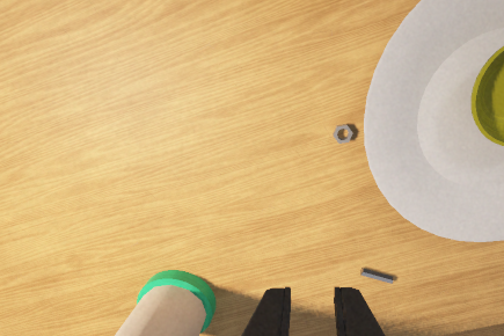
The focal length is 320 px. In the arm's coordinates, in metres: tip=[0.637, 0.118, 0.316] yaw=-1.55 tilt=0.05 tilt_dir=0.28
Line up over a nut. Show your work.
Nut: pixel (342, 139)
Going straight down, the gripper lands at: (313, 127)
Error right in the image ≈ 0.028 m
Error up in the image ≈ -0.011 m
Image right, in the arm's axes = (cos(yaw), sin(yaw)) = (cos(-1.55), sin(-1.55)) = (0.021, -1.000)
Image up, in the arm's axes = (-sin(yaw), cos(yaw)) = (1.000, 0.021)
Move = error right * image right + error up * image up = 0.028 * (0.021, -1.000) + (-0.011) * (1.000, 0.021) = (-0.010, -0.028) m
Goal = tip + move = (0.637, 0.118) + (-0.010, -0.028) = (0.627, 0.090) m
Length of the move = sqrt((-0.010)^2 + (-0.028)^2) = 0.030 m
Lined up already (within 0.02 m)? 0.030 >= 0.02, so no
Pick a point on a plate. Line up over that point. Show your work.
Plate: pixel (446, 60)
Going straight down, the gripper lands at: (313, 127)
Error right in the image ≈ 0.114 m
Error up in the image ≈ 0.056 m
Image right, in the arm's axes = (cos(yaw), sin(yaw)) = (cos(-1.55), sin(-1.55)) = (0.021, -1.000)
Image up, in the arm's axes = (-sin(yaw), cos(yaw)) = (1.000, 0.021)
Move = error right * image right + error up * image up = 0.114 * (0.021, -1.000) + 0.056 * (1.000, 0.021) = (0.058, -0.113) m
Goal = tip + move = (0.637, 0.118) + (0.058, -0.113) = (0.695, 0.005) m
Length of the move = sqrt(0.058^2 + (-0.113)^2) = 0.127 m
Lined up already (within 0.02 m)? 0.127 >= 0.02, so no
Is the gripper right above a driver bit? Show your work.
Driver bit: pixel (377, 276)
Going straight down, the gripper lands at: (313, 127)
Error right in the image ≈ 0.071 m
Error up in the image ≈ -0.166 m
Image right, in the arm's axes = (cos(yaw), sin(yaw)) = (cos(-1.55), sin(-1.55)) = (0.021, -1.000)
Image up, in the arm's axes = (-sin(yaw), cos(yaw)) = (1.000, 0.021)
Move = error right * image right + error up * image up = 0.071 * (0.021, -1.000) + (-0.166) * (1.000, 0.021) = (-0.165, -0.074) m
Goal = tip + move = (0.637, 0.118) + (-0.165, -0.074) = (0.472, 0.044) m
Length of the move = sqrt((-0.165)^2 + (-0.074)^2) = 0.181 m
Lined up (within 0.02 m)? 0.181 >= 0.02, so no
